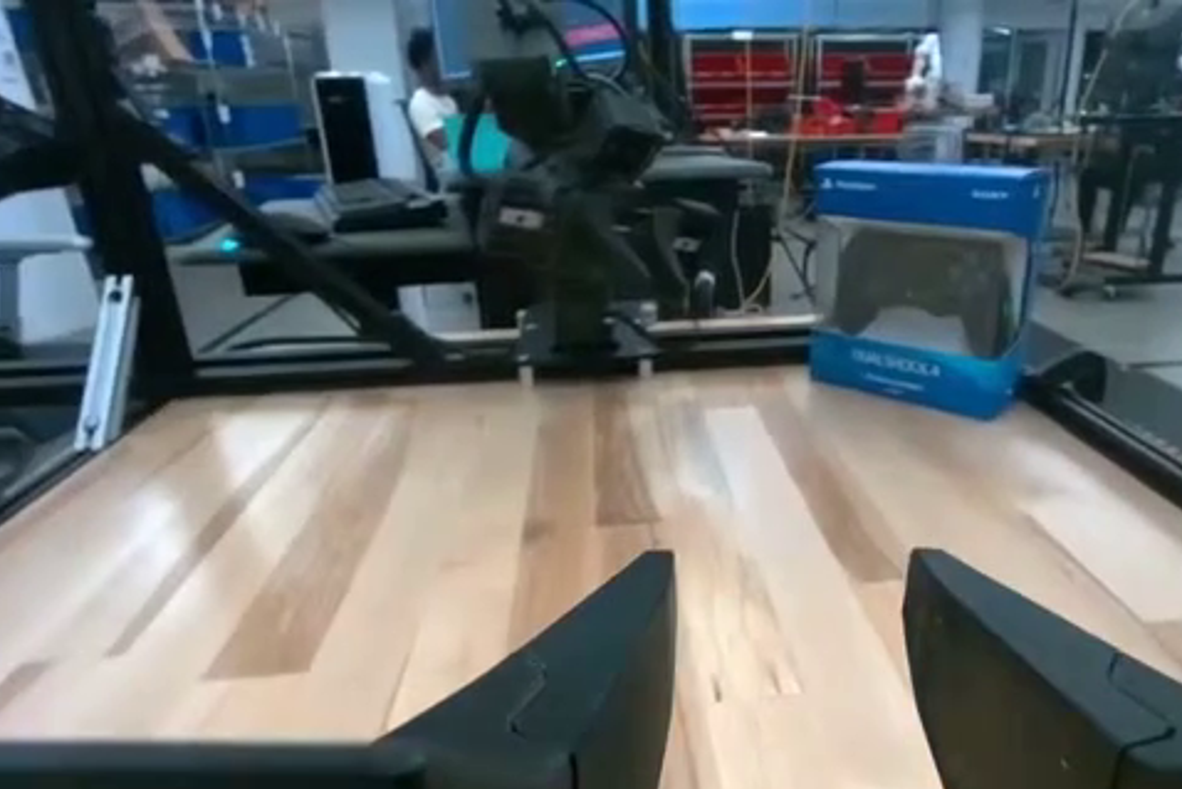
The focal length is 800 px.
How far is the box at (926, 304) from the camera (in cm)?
64.3
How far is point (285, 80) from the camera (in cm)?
360.9
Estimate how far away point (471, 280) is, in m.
1.197
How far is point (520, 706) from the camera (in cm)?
6.5
